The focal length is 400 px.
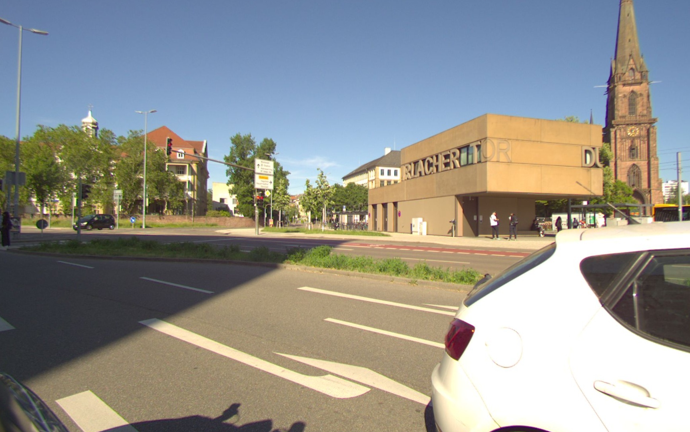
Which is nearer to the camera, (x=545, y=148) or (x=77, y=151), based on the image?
(x=545, y=148)

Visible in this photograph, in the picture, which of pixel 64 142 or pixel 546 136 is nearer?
pixel 546 136

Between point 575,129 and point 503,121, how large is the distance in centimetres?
563

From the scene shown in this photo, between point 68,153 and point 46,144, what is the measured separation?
6.16 metres

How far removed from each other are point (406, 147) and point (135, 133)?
65.6 metres

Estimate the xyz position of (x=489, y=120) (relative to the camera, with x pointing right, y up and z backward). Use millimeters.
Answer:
(8812, 5663, -24128)

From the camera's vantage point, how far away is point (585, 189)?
1026 inches

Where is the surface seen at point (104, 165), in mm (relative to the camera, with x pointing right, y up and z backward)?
(-45618, 9391, -76377)

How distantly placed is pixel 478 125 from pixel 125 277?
70.3 feet

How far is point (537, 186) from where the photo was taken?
982 inches

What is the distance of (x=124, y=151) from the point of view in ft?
260

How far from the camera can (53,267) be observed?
11.7 metres

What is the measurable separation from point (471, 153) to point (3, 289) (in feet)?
79.0

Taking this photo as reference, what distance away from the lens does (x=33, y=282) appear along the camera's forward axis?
364 inches

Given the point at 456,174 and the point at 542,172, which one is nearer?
the point at 542,172

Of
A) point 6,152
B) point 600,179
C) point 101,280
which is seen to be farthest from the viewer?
point 6,152

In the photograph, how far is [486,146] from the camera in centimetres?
2410

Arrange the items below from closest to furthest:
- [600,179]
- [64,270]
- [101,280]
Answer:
1. [101,280]
2. [64,270]
3. [600,179]

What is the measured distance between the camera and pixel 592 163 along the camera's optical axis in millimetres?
26273

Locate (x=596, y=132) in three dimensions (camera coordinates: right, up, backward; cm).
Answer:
(1680, 541, -2627)

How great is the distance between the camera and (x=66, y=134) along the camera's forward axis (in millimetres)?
74428

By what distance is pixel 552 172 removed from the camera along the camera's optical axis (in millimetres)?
25367

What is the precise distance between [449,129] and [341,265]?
21108mm
